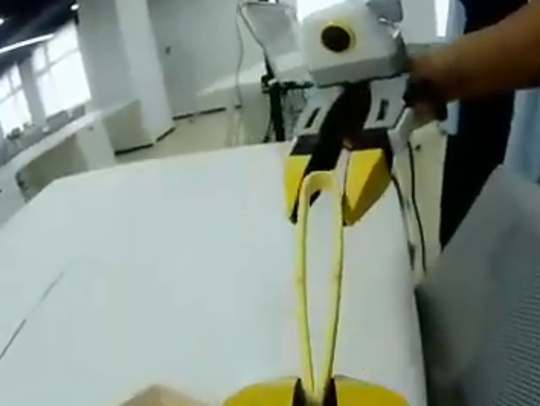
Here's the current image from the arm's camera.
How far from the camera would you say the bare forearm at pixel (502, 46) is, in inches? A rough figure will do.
The bare forearm at pixel (502, 46) sits about 9 in away.
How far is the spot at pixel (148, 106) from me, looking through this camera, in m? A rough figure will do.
Around 4.04 m.
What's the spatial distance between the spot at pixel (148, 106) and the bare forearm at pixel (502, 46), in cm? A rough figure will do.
My estimate is 442 cm.
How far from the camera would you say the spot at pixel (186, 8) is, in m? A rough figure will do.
About 4.10 m.
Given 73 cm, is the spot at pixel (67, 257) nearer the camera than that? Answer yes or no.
yes
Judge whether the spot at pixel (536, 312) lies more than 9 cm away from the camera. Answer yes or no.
yes
